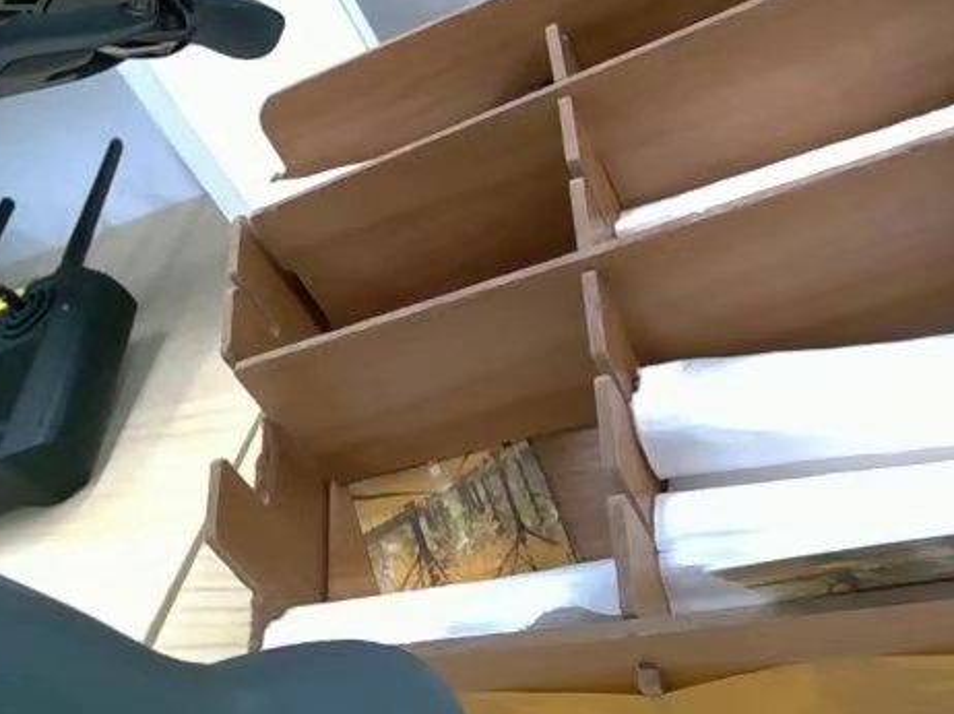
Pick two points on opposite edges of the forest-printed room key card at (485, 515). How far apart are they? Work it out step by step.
Actual size ≈ 5.3 cm
Edge pixels: (366, 544), (553, 500)
Size in pixels = sqrt((553 - 366)^2 + (544 - 500)^2) = 192 px
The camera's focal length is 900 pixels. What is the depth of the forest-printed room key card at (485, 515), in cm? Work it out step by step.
Depth = focal length * actual size / size in pixels = 900 * 5.3 / 192 = 24.8 cm
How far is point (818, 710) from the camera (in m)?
0.162
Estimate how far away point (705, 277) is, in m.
0.197
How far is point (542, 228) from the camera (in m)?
0.244
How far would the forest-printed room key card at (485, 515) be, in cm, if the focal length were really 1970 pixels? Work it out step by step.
Depth = focal length * actual size / size in pixels = 1970 * 5.3 / 192 = 54.4 cm
